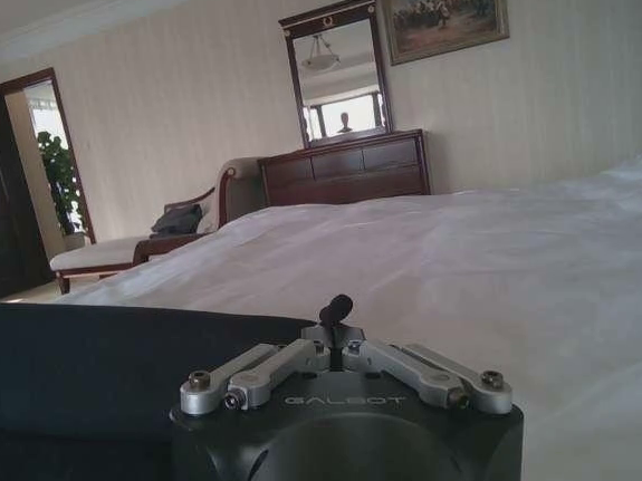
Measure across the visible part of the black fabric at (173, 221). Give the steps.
Physical size ~ 41.3 cm
Opposite edges: (152, 226), (201, 216)
Size in pixels = sqrt((201 - 152)**2 + (226 - 216)**2) = 50 px
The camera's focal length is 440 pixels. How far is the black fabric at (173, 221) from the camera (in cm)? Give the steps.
Depth = focal length * physical size / size in pixels = 440 * 41.3 / 50 = 363.4 cm
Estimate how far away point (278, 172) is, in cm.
313.5
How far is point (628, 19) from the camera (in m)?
2.74
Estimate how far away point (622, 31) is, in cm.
275.8
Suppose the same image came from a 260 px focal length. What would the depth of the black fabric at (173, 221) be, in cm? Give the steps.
Depth = focal length * physical size / size in pixels = 260 * 41.3 / 50 = 214.8 cm
